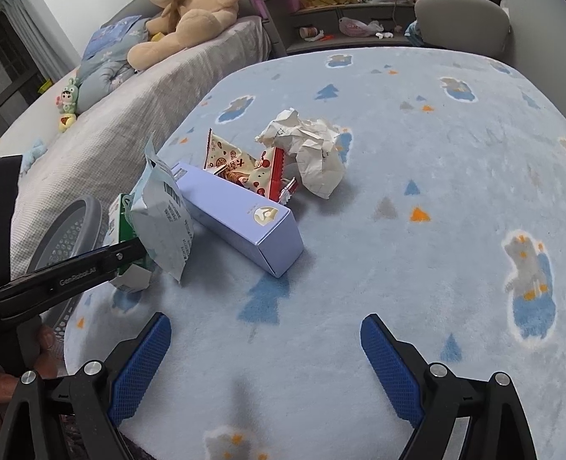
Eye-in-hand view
what is distance of the point at x=167, y=191 to the camera 153 millimeters
Camera-to-point at x=238, y=445 range? 116 millimeters
Not the pixel distance, the real one: how far is the point at x=392, y=115 from the point at x=167, y=191? 254 millimeters
distance from camera to the point at x=392, y=115? 260 millimeters
